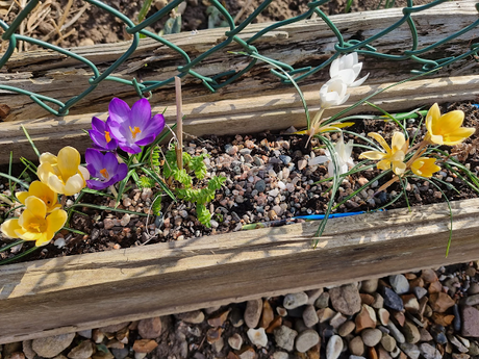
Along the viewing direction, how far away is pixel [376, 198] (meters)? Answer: 0.693 m
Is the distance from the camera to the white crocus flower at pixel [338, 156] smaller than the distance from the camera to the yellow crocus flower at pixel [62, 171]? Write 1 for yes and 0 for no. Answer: 0
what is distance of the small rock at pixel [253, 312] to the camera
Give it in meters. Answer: 0.753 m
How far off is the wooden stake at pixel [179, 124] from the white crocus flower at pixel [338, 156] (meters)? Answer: 0.178 m
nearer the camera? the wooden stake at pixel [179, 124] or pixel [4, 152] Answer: the wooden stake at pixel [179, 124]
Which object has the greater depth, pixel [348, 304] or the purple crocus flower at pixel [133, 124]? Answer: pixel [348, 304]
